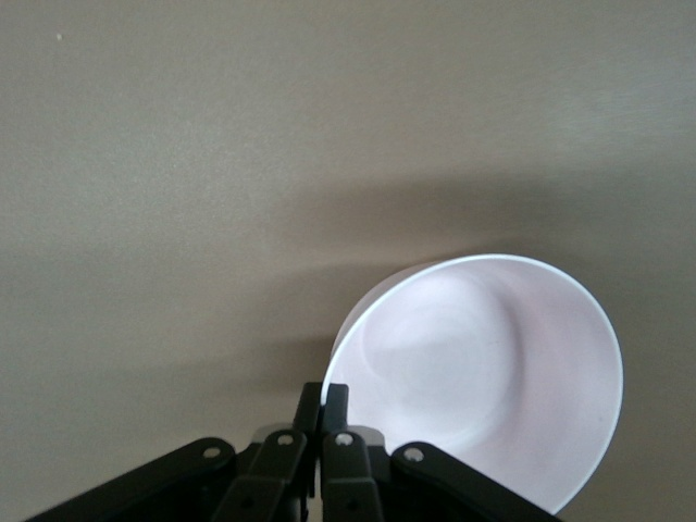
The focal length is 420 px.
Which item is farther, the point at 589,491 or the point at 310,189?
the point at 589,491

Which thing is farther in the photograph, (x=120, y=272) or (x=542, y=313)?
(x=120, y=272)

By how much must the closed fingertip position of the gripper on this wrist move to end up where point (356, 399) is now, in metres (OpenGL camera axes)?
(0.013, 0.000, -0.033)

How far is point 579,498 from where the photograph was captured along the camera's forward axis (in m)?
0.23

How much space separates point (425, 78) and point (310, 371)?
0.15 m

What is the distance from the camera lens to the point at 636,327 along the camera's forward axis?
21.8 cm

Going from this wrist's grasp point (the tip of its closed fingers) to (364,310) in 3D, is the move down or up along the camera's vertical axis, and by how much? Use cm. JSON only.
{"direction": "up", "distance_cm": 4.6}

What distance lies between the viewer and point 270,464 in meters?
0.10

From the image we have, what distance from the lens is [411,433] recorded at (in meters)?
0.21

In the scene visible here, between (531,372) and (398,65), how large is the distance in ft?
0.51

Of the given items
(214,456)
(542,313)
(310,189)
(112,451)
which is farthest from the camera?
(112,451)

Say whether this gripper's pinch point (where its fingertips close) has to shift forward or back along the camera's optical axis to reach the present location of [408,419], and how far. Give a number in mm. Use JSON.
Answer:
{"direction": "forward", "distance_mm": 43}

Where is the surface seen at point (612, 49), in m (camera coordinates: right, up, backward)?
(0.122, 0.101, -0.195)

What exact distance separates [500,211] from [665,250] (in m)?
0.09

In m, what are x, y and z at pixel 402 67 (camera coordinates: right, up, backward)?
(0.024, 0.092, -0.195)

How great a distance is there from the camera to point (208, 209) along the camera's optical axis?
0.20 m

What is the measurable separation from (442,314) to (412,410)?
0.165 feet

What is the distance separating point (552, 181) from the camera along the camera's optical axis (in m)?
0.20

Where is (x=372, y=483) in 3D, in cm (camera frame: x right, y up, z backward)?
(0.5, -4.8, -9.3)

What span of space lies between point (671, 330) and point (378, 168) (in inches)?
6.89

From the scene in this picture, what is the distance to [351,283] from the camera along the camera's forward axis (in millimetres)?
212

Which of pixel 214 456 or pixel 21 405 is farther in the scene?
pixel 21 405

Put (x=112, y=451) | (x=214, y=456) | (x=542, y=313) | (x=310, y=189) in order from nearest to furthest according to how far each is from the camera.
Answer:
(x=214, y=456), (x=542, y=313), (x=310, y=189), (x=112, y=451)

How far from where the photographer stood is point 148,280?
0.690ft

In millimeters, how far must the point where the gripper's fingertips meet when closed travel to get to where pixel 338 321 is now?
61

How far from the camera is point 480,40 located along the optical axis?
19.3 cm

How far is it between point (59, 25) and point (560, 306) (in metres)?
0.25
